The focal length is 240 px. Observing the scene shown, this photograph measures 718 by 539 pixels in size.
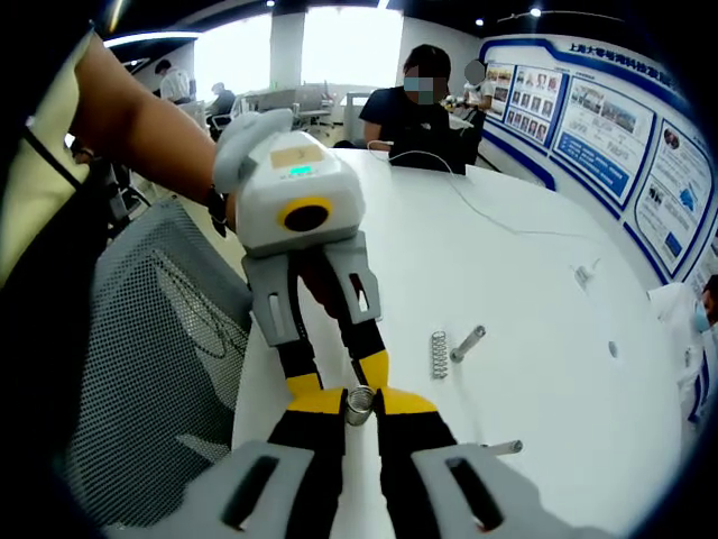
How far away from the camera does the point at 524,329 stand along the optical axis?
0.875ft

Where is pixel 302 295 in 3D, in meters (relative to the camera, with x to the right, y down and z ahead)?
(-0.074, 0.023, 0.280)

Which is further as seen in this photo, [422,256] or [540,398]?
[422,256]

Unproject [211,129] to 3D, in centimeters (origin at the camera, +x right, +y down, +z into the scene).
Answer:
(-240.2, -233.7, 262.6)

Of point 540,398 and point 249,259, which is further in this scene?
point 540,398

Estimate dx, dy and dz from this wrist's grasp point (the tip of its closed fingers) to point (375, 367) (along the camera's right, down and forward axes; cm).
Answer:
(0.4, -0.2, 2.2)

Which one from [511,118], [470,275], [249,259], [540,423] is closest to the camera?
[249,259]

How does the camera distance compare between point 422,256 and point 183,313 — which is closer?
point 183,313

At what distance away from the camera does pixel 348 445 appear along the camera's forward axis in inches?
6.75

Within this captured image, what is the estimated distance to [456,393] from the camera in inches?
8.25

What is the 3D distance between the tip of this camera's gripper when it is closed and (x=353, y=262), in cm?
8.1

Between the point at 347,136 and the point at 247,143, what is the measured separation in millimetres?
1338

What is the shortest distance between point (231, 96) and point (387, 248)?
13.340 feet

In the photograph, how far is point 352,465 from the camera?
15.8 cm

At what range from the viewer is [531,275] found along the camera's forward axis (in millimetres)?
341

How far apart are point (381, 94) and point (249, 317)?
1.032 metres

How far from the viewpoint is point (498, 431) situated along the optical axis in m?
0.177

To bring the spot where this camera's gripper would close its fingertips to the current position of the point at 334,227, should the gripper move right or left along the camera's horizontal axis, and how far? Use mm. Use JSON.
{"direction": "left", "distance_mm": 21}

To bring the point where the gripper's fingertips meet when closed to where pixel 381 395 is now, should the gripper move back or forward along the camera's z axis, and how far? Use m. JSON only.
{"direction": "back", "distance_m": 0.019}

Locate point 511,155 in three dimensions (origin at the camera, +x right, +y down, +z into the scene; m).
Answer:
(2.142, -1.764, 2.604)

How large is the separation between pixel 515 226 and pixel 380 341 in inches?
18.55

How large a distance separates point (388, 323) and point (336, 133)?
4.169m

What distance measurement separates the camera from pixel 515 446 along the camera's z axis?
122mm

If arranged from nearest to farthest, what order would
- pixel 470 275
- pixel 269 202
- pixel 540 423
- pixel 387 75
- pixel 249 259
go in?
pixel 269 202, pixel 249 259, pixel 540 423, pixel 470 275, pixel 387 75

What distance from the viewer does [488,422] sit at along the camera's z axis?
186mm

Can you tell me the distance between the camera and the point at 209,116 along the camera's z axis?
2.456 meters
